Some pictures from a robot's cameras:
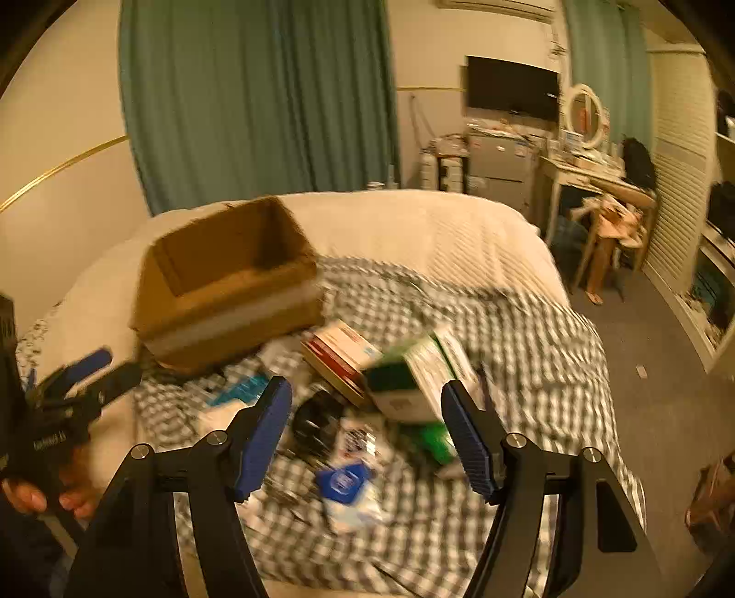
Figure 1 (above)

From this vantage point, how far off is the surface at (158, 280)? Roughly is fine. 42 cm
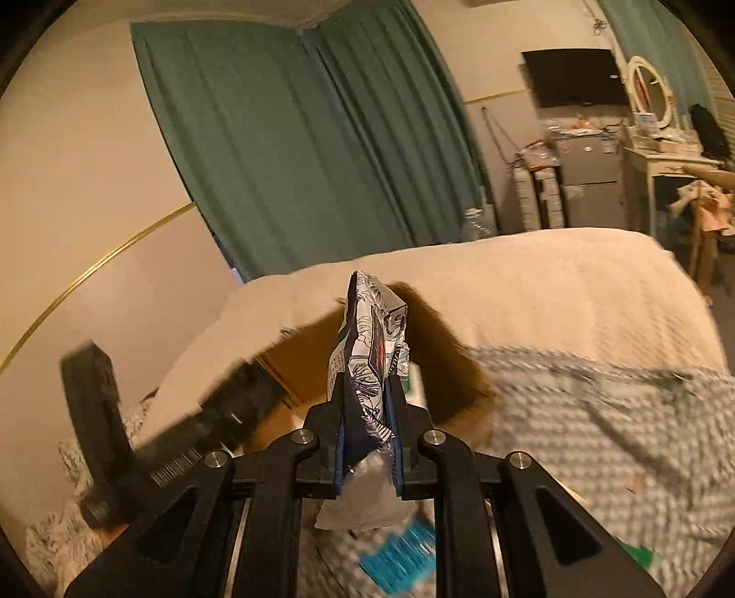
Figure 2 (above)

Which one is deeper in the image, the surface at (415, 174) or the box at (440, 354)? The surface at (415, 174)
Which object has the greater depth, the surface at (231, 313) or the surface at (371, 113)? The surface at (371, 113)
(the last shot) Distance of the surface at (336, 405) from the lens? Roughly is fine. 10 cm
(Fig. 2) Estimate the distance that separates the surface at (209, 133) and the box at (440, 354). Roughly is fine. 143 cm
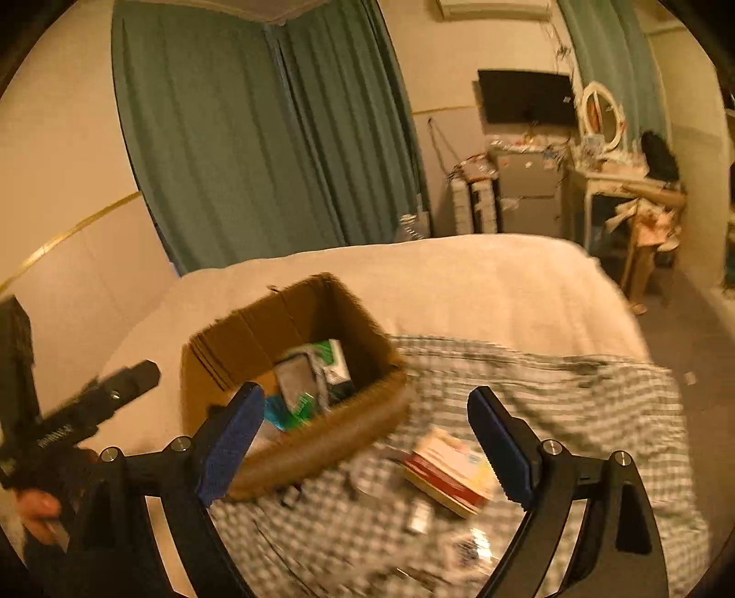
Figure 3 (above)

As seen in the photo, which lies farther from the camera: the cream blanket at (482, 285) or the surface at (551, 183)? The surface at (551, 183)
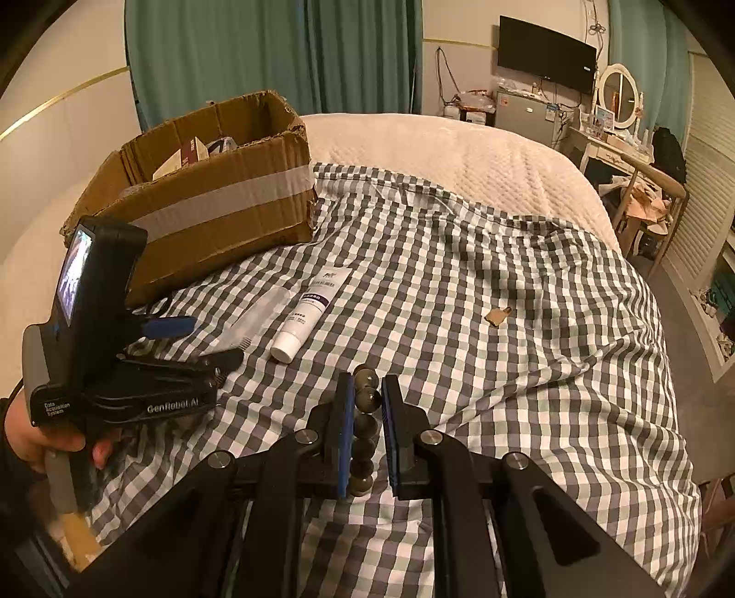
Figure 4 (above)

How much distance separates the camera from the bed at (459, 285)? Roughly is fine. 28 cm
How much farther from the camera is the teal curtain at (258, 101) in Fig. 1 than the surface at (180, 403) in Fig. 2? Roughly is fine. 114 cm
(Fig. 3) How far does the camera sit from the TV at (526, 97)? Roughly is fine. 136 cm
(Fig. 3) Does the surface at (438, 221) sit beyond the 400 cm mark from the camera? No
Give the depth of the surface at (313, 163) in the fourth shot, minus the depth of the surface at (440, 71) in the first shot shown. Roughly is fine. -113 cm
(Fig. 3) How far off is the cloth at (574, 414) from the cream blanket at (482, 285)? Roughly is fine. 30 cm
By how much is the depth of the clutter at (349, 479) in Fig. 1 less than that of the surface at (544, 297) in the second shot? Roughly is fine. 16 cm
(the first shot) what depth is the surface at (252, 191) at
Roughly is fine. 178 cm
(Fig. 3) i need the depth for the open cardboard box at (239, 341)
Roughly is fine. 44 cm
